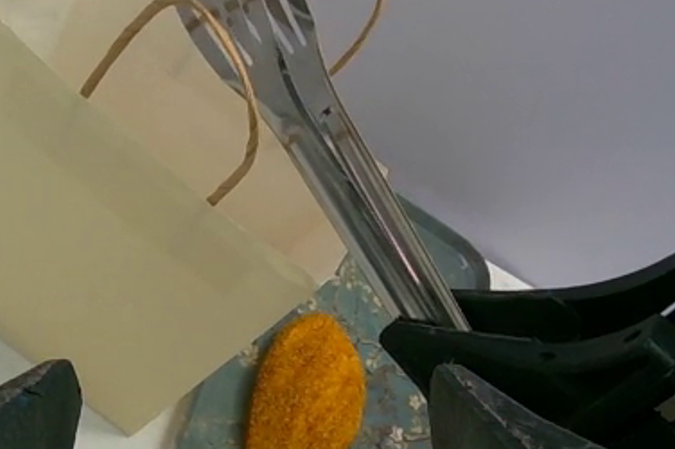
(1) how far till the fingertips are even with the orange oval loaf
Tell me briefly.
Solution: 21.8 cm forward.
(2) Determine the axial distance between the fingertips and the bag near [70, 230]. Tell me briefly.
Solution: About 20.3 cm along the axis.
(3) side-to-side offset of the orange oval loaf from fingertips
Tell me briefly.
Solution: Close to 3.0 cm right.
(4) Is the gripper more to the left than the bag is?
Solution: No
